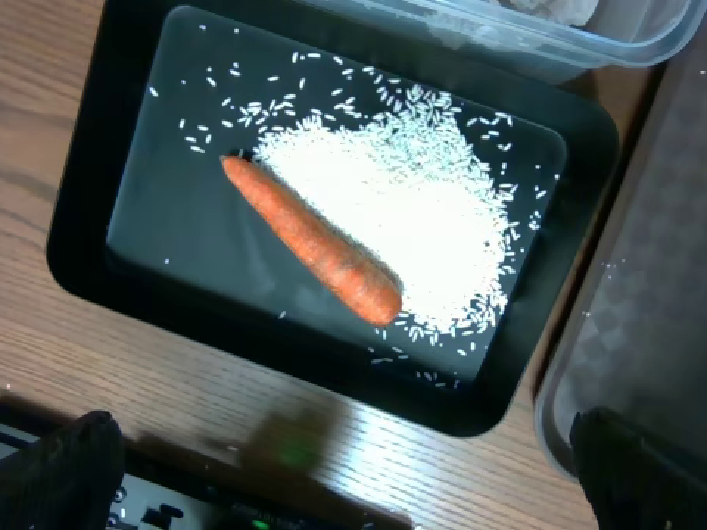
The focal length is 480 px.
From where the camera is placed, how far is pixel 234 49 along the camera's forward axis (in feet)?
0.908

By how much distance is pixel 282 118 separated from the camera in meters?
0.281

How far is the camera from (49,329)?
313mm

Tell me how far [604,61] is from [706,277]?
15.9 centimetres

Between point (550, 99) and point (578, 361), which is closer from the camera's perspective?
point (550, 99)

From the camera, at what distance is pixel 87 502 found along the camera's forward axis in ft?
0.282

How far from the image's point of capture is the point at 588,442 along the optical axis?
90 millimetres

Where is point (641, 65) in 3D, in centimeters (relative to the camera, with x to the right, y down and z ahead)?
(10.8, -7.5, 18.1)

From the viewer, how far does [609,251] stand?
27.4 centimetres

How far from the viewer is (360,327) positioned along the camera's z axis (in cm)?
29.5

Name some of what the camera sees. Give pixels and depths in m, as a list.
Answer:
- black tray (87, 221): 0.282 m
- orange carrot (312, 239): 0.271 m

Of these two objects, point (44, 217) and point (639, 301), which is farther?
point (44, 217)

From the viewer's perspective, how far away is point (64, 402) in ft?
1.048

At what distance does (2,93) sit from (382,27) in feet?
0.789

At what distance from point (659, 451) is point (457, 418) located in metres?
0.210

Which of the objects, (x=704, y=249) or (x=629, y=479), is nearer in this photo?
(x=629, y=479)

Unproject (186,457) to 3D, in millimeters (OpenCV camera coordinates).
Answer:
(-113, 129, 318)

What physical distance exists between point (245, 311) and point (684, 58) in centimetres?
28.6
